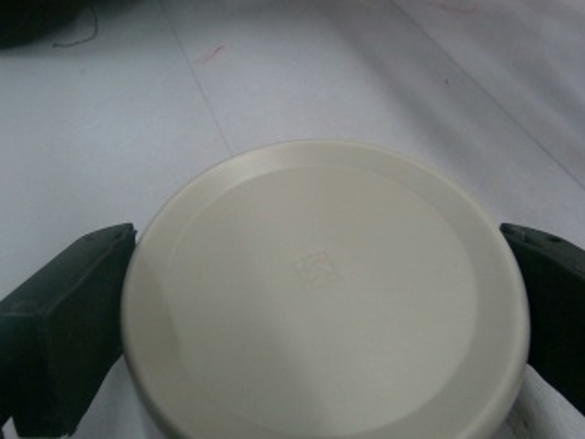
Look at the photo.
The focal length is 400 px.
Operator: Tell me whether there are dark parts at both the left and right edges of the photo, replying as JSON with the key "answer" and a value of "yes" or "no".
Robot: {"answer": "yes"}
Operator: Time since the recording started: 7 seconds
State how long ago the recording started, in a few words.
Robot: 7 seconds
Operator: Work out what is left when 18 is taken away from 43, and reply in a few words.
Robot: 25
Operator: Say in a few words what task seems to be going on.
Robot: gripping a round beige object
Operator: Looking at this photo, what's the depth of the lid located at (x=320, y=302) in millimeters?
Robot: approximately 76 mm
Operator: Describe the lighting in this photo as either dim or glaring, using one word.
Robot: dim
